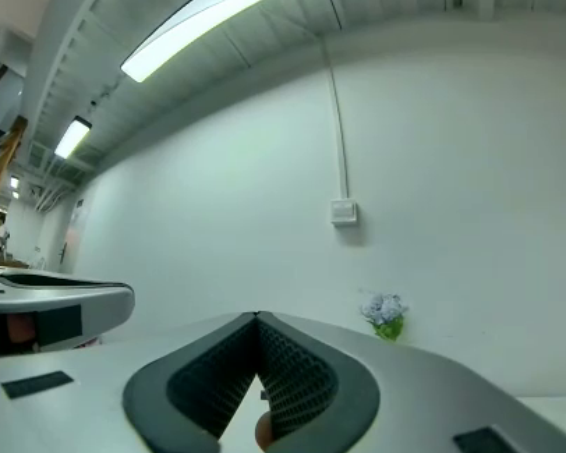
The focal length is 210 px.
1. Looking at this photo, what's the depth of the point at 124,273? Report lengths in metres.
1.274 metres
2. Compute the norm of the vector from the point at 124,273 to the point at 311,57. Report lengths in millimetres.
1946 millimetres
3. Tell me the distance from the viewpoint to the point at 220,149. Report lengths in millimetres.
1166 millimetres
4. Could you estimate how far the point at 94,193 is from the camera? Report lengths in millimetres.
2165 millimetres
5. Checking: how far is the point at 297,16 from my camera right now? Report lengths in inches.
38.4 inches
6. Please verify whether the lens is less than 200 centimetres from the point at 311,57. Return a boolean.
true
